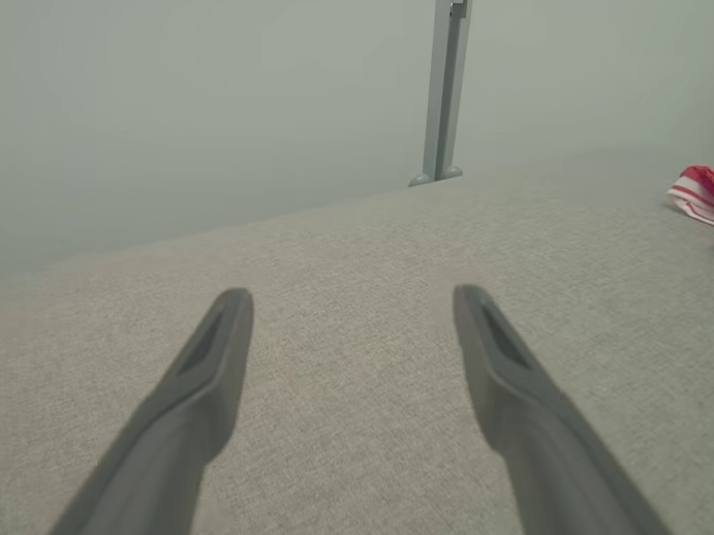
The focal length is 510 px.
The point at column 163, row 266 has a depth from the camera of 32 centimetres.
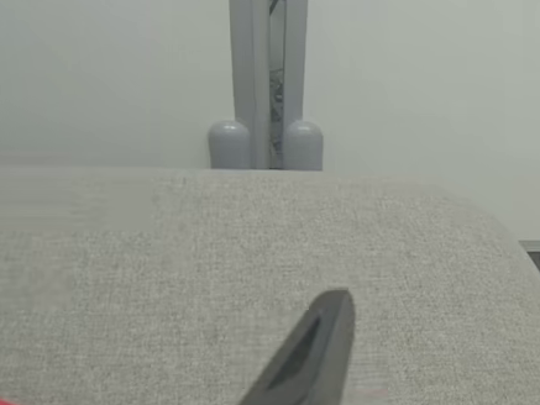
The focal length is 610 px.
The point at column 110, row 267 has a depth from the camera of 28 centimetres.
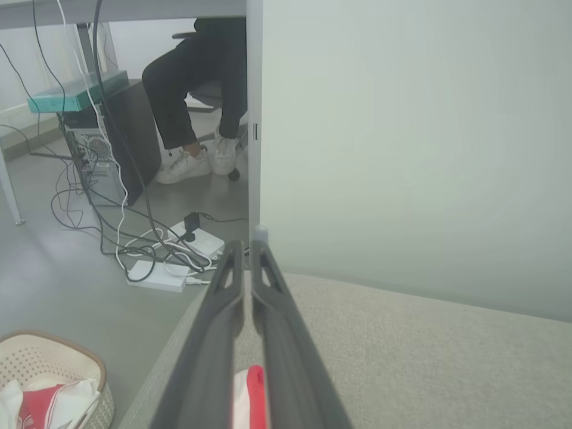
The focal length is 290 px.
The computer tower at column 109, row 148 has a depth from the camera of 110 centimetres.
